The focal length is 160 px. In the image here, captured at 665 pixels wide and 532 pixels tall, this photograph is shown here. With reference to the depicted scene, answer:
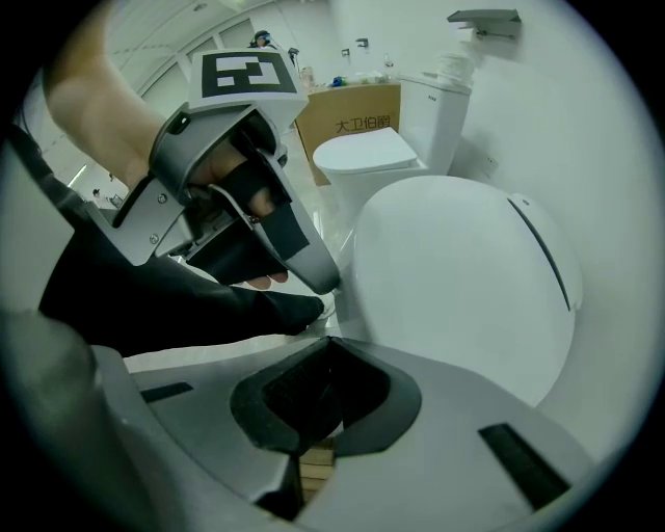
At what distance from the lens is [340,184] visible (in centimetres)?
64.4

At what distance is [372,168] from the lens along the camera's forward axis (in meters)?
0.54

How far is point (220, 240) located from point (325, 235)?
2.824ft

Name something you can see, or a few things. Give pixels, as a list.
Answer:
- lid (457, 281)

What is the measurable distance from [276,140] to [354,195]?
2.236 feet

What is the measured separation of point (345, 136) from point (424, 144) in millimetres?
410

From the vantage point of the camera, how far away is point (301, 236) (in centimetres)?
9.6

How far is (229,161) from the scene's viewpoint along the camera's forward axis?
0.07 m

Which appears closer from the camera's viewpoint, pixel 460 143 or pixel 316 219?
pixel 460 143

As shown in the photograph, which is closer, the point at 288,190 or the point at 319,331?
the point at 288,190

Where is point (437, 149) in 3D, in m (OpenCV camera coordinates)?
(0.400, -0.432, 0.452)

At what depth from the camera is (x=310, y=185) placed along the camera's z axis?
3.947 feet

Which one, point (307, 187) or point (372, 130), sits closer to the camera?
point (372, 130)

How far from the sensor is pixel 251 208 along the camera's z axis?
84 mm

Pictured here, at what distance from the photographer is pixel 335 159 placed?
605 mm

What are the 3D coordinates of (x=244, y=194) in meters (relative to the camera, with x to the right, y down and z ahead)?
(-0.050, -0.039, 0.079)

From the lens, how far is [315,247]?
0.10m
